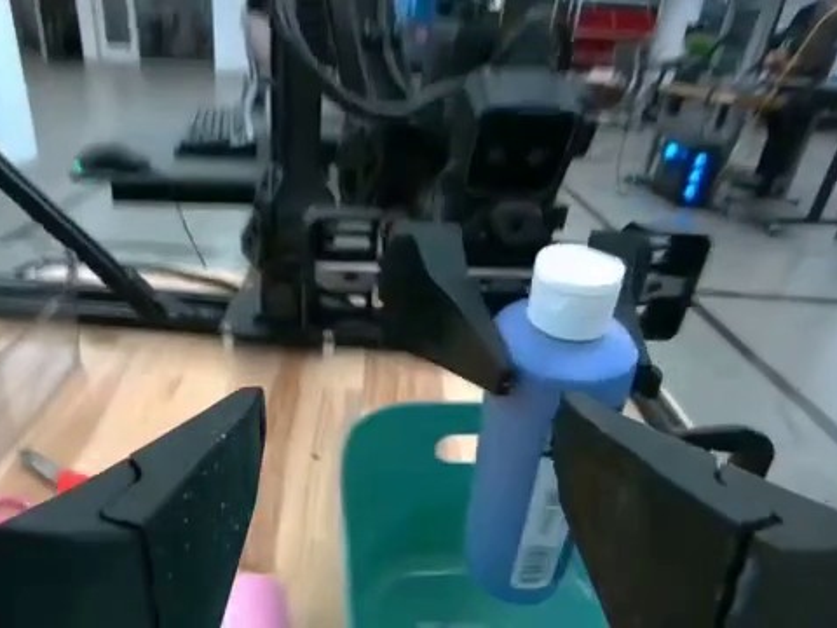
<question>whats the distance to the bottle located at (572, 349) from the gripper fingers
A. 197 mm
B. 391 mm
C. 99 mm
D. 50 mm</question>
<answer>C.</answer>
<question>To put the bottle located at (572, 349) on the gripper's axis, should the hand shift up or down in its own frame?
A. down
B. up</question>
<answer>A.</answer>
